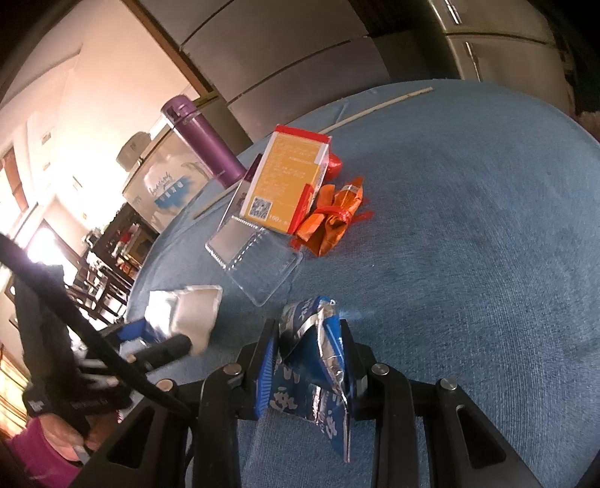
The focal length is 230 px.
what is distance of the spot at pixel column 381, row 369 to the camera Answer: 7.5 centimetres
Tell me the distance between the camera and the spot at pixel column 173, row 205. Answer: 133.9 centimetres
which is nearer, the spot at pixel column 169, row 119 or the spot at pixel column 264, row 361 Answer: the spot at pixel column 264, row 361
